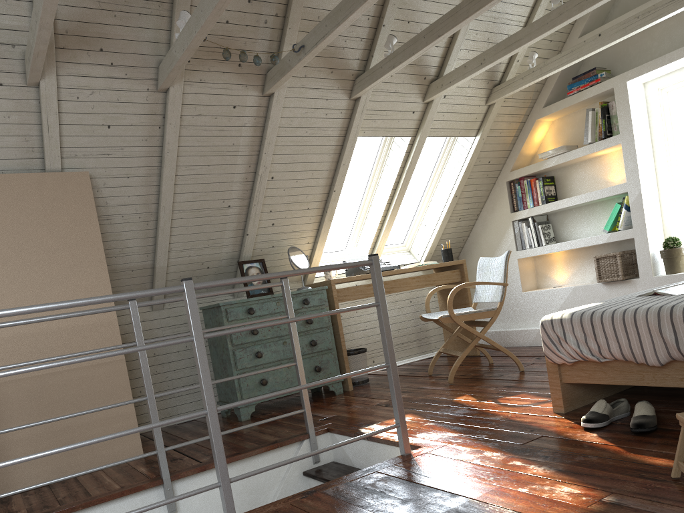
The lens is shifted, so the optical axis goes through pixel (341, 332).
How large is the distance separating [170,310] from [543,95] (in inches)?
126

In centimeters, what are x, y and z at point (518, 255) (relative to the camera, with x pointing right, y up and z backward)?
(149, 65, -494)

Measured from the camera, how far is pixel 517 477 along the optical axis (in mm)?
1931

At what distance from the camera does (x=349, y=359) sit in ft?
14.2

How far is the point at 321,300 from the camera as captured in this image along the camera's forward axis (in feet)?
13.3

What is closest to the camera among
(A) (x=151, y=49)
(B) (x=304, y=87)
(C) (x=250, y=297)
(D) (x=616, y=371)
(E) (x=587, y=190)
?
(D) (x=616, y=371)

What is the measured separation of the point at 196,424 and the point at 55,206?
1633 mm

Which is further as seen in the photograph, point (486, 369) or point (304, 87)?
point (486, 369)

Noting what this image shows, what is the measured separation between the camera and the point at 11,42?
2557 millimetres

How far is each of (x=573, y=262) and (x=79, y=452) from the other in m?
3.84

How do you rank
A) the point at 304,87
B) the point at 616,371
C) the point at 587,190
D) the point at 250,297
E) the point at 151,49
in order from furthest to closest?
the point at 587,190 → the point at 250,297 → the point at 304,87 → the point at 151,49 → the point at 616,371

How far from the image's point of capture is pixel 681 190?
13.3 ft

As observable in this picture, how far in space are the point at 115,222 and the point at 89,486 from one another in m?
1.53

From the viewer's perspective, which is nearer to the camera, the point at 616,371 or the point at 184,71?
the point at 616,371

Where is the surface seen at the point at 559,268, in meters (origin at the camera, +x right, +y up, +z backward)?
(1.80, 0.54, -4.87)

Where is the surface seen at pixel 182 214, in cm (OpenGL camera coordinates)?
(-98, 73, -363)

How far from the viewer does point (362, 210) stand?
15.5ft

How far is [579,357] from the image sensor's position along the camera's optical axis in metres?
2.45

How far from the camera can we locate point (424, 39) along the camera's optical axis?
3038 millimetres

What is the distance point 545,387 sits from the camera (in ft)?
10.5

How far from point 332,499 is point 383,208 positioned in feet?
9.82

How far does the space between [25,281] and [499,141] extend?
3549 millimetres

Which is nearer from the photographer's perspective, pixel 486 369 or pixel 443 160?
pixel 486 369
